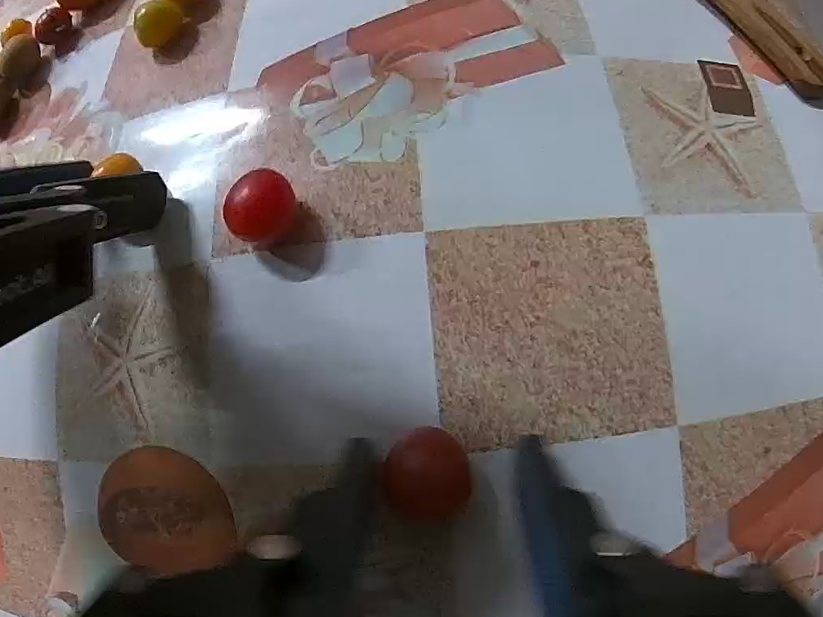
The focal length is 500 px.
Tell me how far into the scene the red cherry tomato sits, measured from the camera. (Unit: millimetres) A rough figure will do. 110
For a 33 millimeters opening, is the red cherry tomato narrow enough? yes
